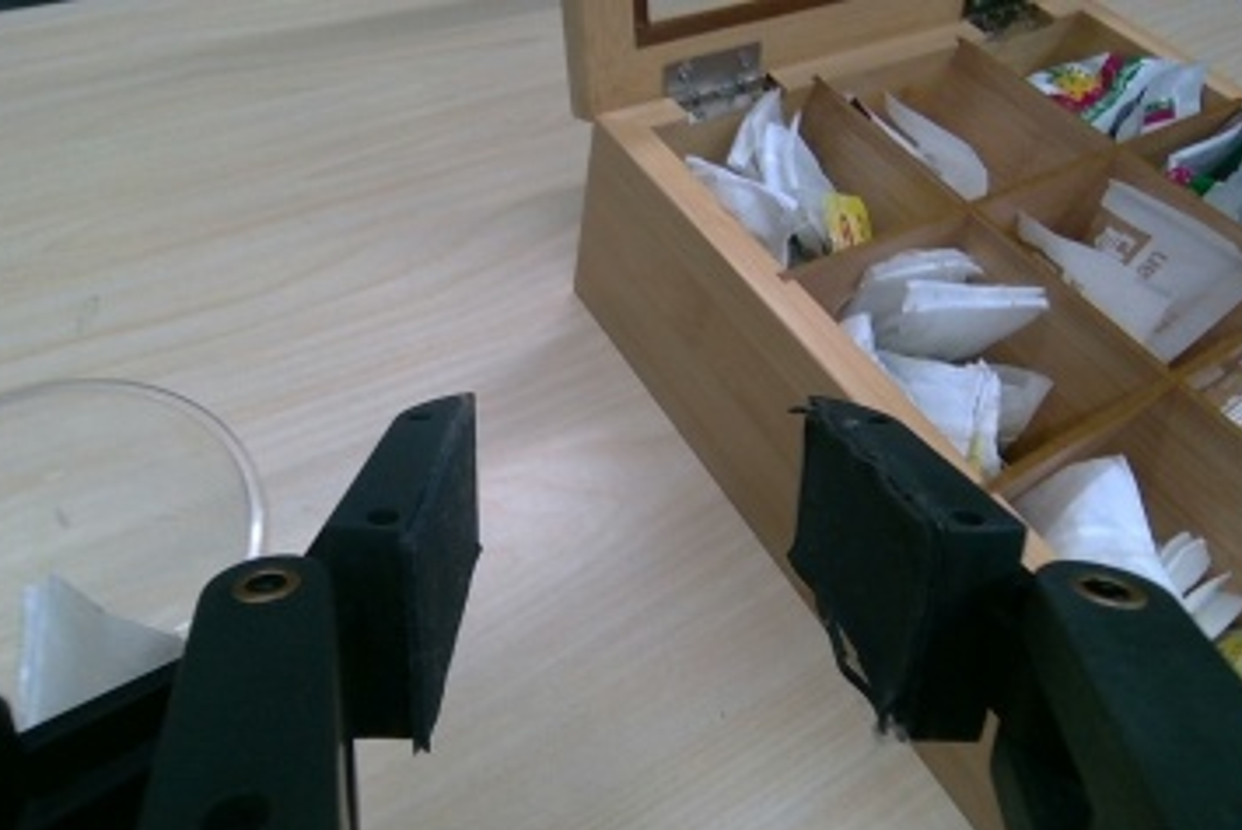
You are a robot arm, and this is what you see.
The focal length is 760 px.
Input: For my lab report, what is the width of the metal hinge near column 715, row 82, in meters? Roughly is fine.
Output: approx. 0.02 m
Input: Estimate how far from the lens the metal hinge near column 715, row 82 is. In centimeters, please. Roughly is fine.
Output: approx. 24 cm
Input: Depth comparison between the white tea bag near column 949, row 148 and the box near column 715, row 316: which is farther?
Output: the white tea bag
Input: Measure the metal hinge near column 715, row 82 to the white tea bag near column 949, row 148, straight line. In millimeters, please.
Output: approx. 84 mm
